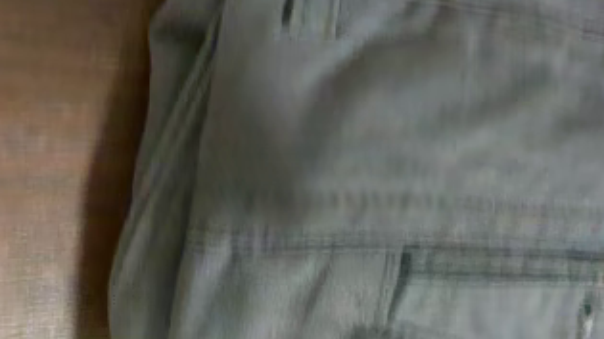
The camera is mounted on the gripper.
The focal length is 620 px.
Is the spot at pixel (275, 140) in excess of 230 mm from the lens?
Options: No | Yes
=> No
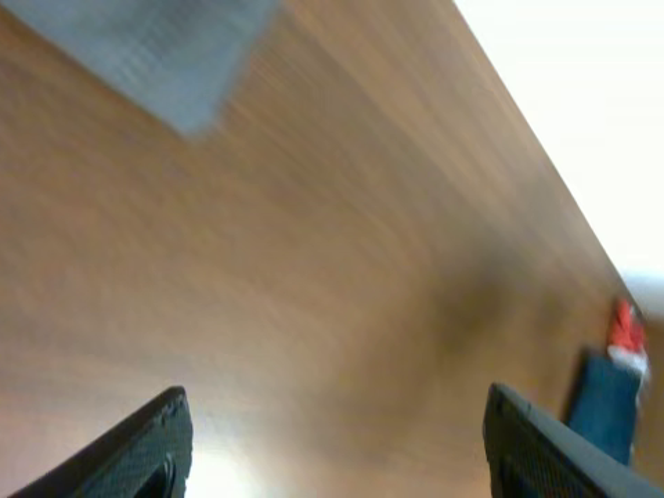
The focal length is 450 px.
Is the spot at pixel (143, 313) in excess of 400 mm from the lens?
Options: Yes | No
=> No
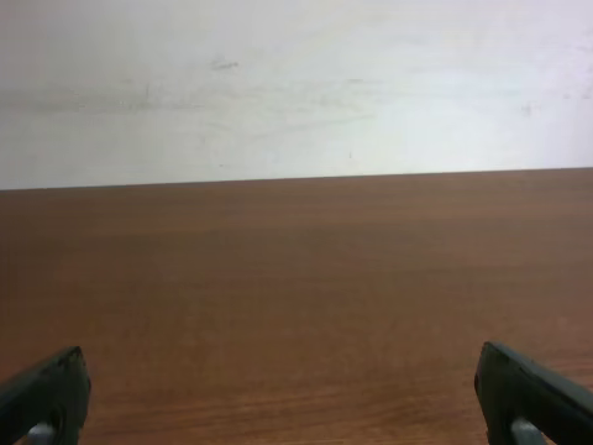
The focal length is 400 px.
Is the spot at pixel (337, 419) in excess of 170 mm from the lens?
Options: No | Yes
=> Yes
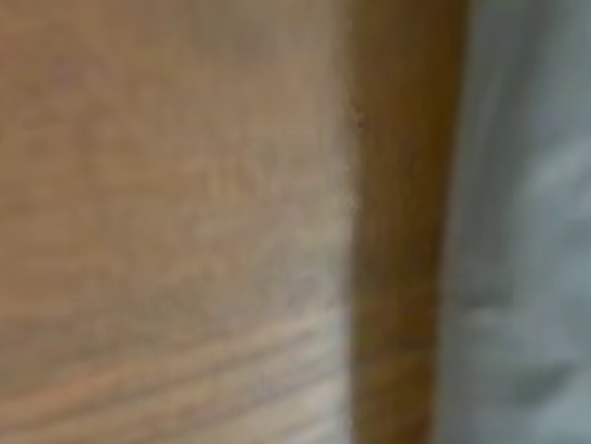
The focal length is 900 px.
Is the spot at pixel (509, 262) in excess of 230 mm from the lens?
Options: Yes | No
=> No
